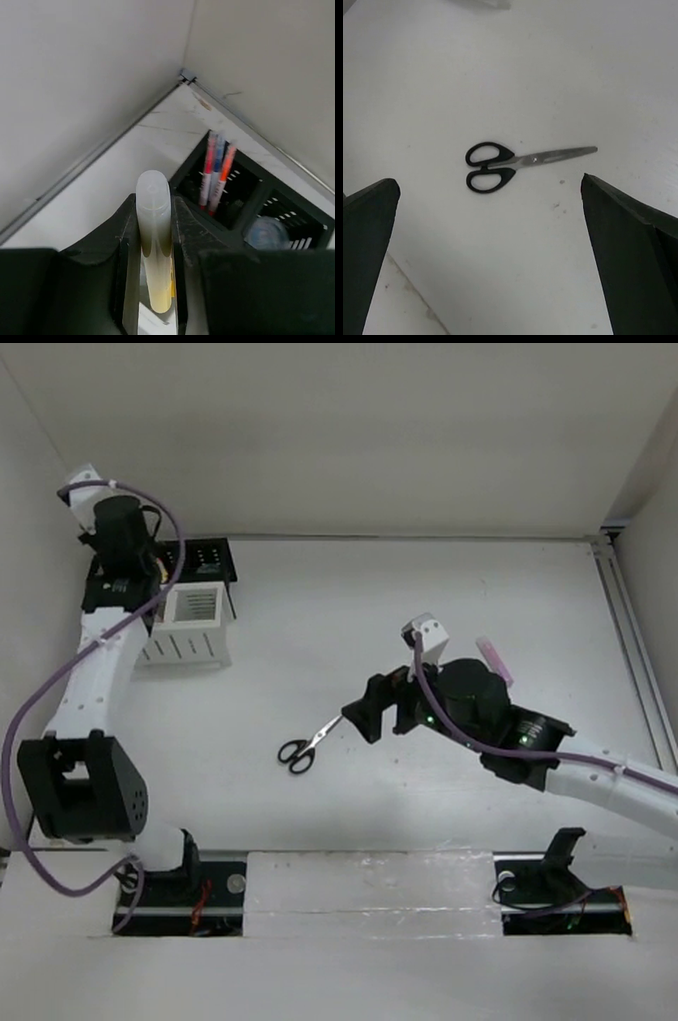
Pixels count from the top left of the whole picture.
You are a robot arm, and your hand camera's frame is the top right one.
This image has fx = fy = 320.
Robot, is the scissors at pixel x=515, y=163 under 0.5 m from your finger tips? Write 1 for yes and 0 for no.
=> 1
